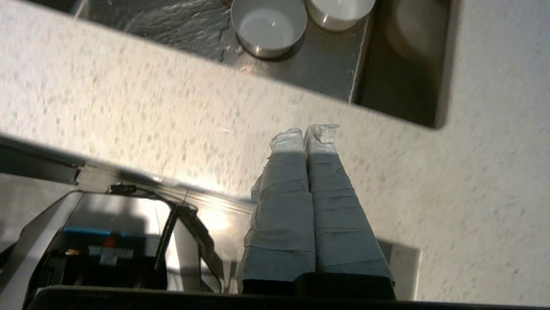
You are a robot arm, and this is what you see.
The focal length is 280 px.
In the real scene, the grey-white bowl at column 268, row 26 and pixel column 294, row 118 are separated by 0.320m, point to point.
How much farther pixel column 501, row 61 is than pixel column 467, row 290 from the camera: 0.051m.
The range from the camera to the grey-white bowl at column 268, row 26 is 0.470m.
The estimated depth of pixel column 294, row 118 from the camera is 0.217m.
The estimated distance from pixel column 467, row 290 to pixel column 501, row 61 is 0.208m.
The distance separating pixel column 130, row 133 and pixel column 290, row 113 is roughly 0.119m.
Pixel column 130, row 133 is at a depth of 0.198m.
